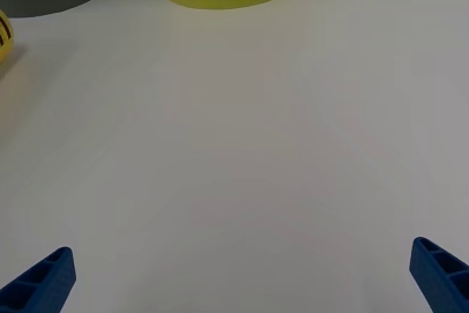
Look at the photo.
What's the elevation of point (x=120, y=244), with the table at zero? 0.0 centimeters
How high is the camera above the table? 20.4 centimeters
